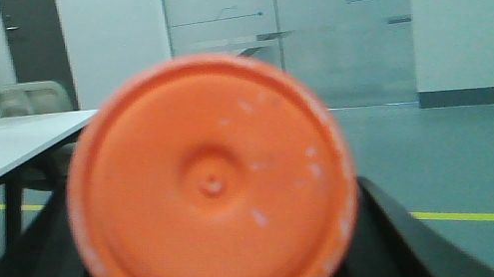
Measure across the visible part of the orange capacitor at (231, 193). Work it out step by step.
Actual size ≈ 4.8 cm
Edge pixels: (68, 193), (355, 193)
Apparent size = 355 − 68 = 287 px
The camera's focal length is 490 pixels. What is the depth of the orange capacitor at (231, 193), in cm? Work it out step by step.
Depth = focal length × actual size ÷ apparent size = 490 × 4.8 ÷ 287 = 8.2 cm
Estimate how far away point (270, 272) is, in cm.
7.8
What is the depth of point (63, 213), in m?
0.096
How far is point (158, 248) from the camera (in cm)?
7.9
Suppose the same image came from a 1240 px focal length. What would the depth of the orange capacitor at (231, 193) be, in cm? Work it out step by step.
Depth = focal length × actual size ÷ apparent size = 1240 × 4.8 ÷ 287 = 20.7 cm
